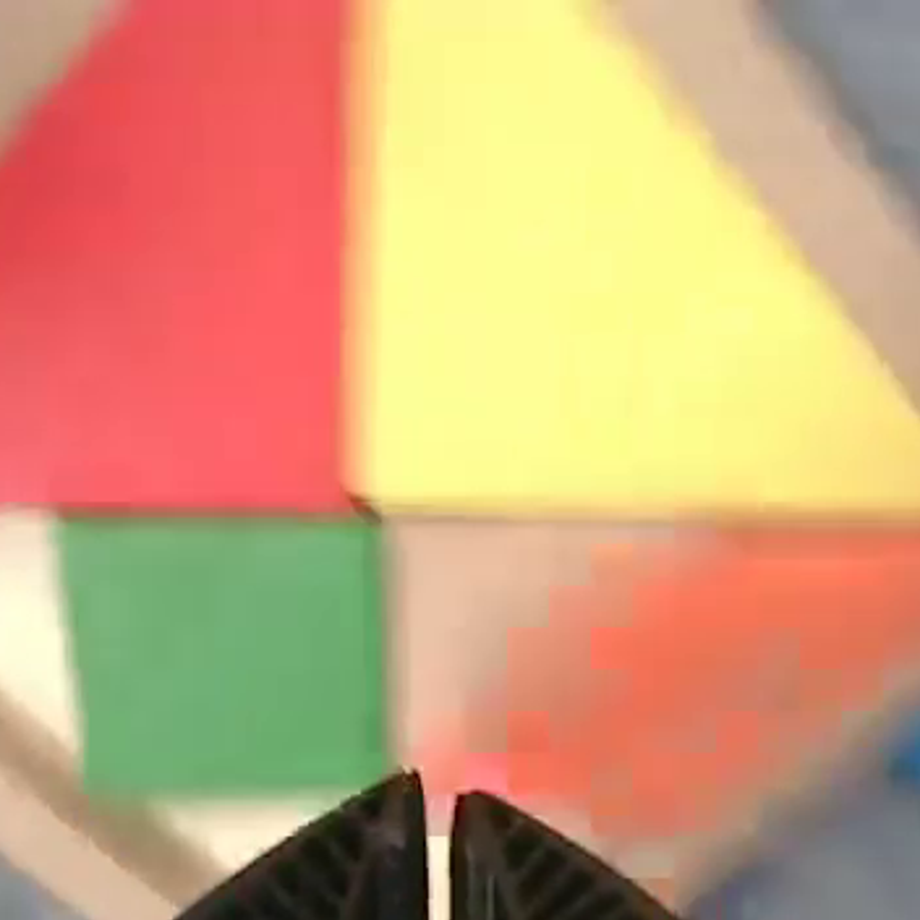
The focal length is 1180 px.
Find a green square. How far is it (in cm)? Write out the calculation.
Location: (226, 633)
Edges: (76, 660), (381, 648)
Apparent span = √((381 − 76)² + (660 − 648)²) = 305 px
Actual span ≈ 3.4 cm
Depth = focal length × actual span ÷ apparent span = 1180 × 3.4 ÷ 305 = 13.2 cm
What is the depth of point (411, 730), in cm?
13.5
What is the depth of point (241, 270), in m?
0.12
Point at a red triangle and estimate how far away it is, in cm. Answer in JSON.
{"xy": [108, 328], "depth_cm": 12.2}
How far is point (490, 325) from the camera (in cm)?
12.0
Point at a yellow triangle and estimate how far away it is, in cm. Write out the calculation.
Location: (597, 338)
Edges: (671, 103), (671, 510)
Apparent span = 510 − 103 = 407 px
Actual span ≈ 4.0 cm
Depth = focal length × actual span ÷ apparent span = 1180 × 4.0 ÷ 407 = 11.6 cm
